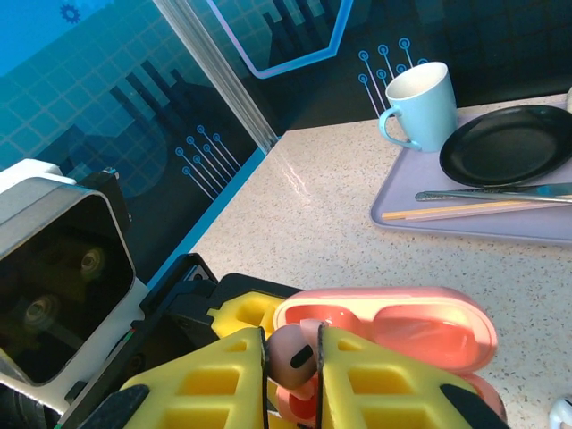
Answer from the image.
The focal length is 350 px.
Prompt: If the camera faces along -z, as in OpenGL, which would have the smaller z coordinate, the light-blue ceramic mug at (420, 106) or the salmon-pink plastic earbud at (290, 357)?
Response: the light-blue ceramic mug

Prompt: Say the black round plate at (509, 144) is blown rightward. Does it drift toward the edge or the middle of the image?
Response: the edge

